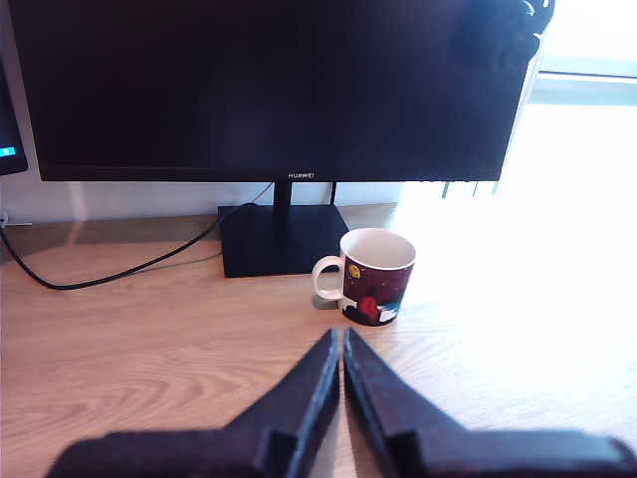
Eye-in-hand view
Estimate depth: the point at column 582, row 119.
about 885 millimetres
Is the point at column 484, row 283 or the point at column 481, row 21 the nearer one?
the point at column 481, row 21
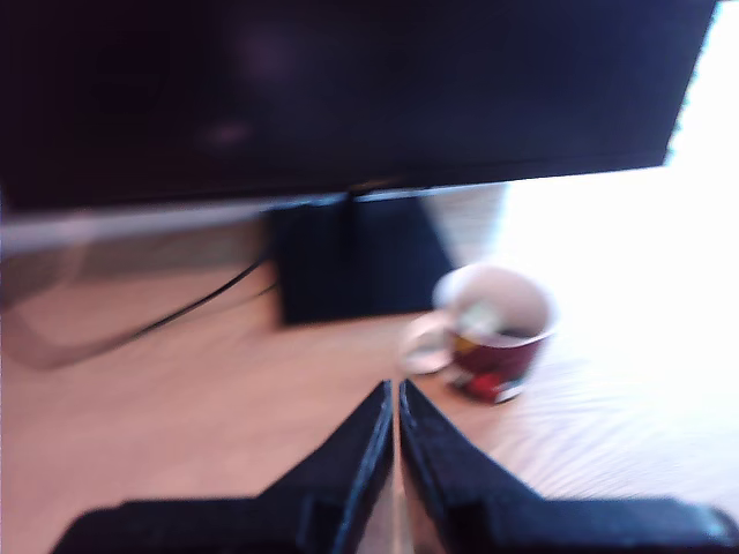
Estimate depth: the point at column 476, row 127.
about 401 millimetres
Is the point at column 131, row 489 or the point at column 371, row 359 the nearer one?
the point at column 131, row 489
